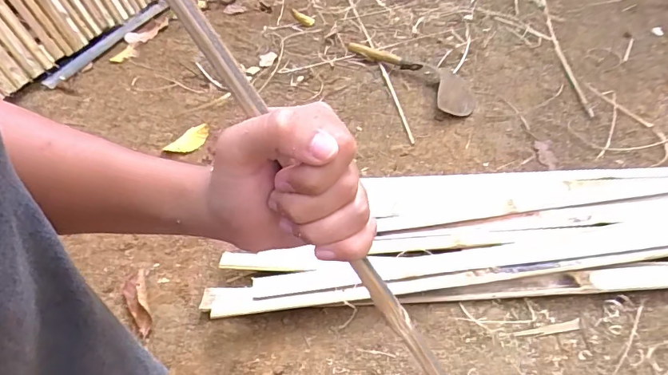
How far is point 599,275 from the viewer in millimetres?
639

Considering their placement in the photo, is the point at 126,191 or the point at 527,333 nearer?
the point at 126,191

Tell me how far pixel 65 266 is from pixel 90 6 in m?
1.228

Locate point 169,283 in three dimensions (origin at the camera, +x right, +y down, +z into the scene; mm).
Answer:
(-245, 144, 676)

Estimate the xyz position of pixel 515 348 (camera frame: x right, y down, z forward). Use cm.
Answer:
(23.2, 20.5, 57.7)

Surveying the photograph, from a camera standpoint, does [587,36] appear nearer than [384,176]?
No

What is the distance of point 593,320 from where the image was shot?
0.610 m

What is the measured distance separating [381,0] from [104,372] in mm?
1355

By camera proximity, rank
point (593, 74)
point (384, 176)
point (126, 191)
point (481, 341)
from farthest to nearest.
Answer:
point (593, 74)
point (384, 176)
point (481, 341)
point (126, 191)

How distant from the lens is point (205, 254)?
0.720 m

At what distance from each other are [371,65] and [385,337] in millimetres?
717

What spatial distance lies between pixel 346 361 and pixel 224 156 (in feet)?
1.420

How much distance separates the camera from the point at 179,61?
1.161m

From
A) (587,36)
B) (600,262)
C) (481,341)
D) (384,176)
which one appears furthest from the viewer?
(587,36)

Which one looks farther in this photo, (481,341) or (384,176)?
(384,176)

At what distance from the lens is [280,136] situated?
8.29 inches

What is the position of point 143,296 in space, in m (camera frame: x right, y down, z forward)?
(-0.270, 0.154, 0.641)

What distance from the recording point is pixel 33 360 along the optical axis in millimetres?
271

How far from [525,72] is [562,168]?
1.112ft

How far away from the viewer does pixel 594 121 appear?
0.941 metres

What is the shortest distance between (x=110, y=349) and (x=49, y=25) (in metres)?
1.092

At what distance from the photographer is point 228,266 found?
2.181ft

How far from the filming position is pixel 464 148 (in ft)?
2.856
